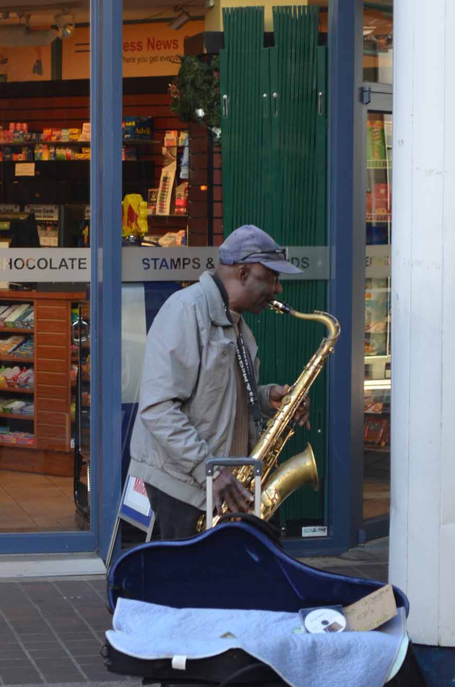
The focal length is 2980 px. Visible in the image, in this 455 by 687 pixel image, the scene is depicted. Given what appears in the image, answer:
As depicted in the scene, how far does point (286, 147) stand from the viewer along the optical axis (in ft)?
54.1

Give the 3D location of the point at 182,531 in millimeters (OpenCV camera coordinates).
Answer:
(-176, 731, 11573)

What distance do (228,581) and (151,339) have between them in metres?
1.71

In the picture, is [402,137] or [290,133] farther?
[290,133]

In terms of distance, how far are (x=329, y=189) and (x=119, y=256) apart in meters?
1.38

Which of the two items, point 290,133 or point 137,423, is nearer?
point 137,423

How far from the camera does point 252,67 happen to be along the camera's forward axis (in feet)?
53.6

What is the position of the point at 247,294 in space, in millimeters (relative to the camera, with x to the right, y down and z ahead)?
(76, -190, 11467)

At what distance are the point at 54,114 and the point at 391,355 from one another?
15.4ft

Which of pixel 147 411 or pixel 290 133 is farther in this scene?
pixel 290 133

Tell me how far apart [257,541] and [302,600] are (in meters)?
0.27

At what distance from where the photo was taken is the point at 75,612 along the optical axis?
46.8 ft

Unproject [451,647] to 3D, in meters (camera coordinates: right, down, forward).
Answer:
(0.87, 1.18, 11.50)

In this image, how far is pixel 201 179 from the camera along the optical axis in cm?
1651

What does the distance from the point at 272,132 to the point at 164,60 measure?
29.1 inches

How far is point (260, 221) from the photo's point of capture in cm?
1647

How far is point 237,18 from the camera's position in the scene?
53.8 ft

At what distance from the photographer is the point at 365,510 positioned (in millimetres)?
17127

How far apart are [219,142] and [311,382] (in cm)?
408

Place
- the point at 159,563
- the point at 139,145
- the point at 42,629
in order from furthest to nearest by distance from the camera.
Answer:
the point at 139,145 → the point at 42,629 → the point at 159,563

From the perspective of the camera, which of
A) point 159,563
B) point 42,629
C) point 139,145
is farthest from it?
point 139,145

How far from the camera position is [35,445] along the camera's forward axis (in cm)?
1744

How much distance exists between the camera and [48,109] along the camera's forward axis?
16.2 metres
